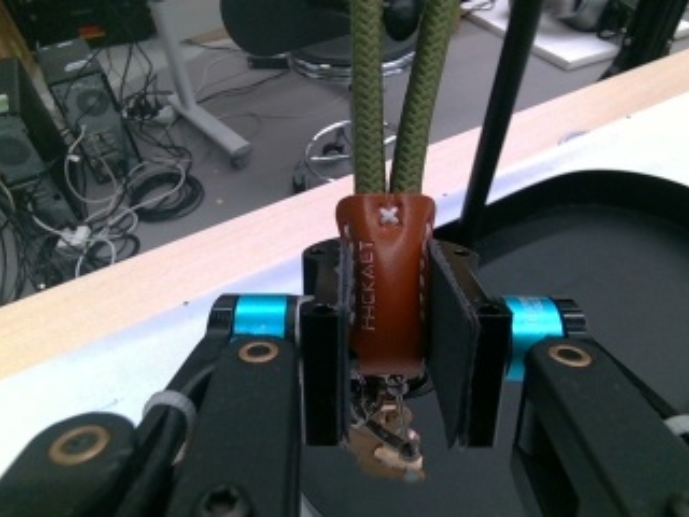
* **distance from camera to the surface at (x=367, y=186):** 8.6 cm.
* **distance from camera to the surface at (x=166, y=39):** 151.9 cm.
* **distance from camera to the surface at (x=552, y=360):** 6.8 cm.
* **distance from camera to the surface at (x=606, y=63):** 191.1 cm.
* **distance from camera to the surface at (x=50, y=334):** 30.2 cm.
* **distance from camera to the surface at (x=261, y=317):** 8.4 cm.
